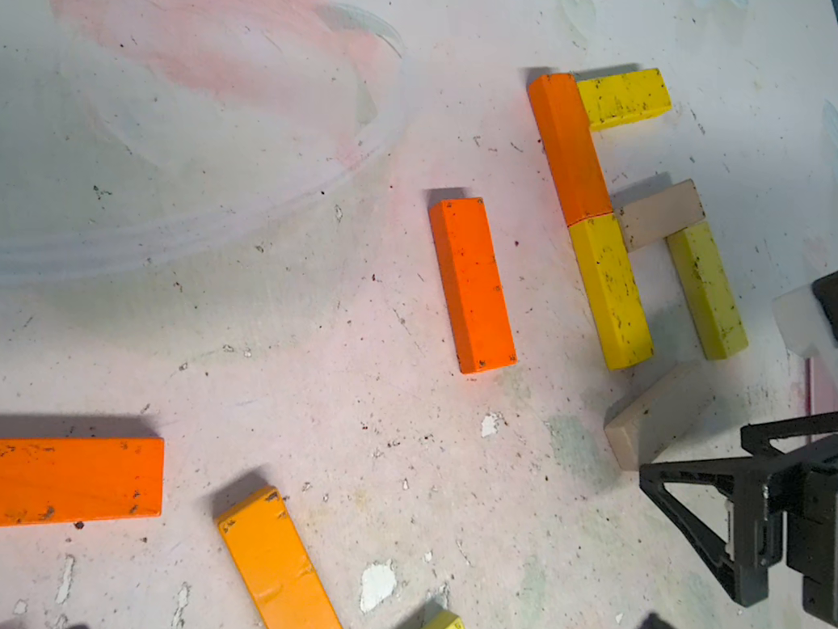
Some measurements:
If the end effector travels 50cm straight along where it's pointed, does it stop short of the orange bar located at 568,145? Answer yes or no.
No.
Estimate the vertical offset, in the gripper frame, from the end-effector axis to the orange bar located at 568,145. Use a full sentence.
For the arm to point straight at the orange bar located at 568,145, its up/down shift in the gripper's own frame is 2.5cm up.
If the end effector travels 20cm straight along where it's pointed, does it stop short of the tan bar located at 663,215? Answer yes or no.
Yes.
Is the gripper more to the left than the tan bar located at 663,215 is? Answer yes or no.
Yes.
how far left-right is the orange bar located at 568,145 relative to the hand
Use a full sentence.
The side-to-side move that centers the gripper on the orange bar located at 568,145 is 12.7cm right.
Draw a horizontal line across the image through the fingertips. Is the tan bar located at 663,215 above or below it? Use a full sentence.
In the image, the tan bar located at 663,215 is above the fingertips.
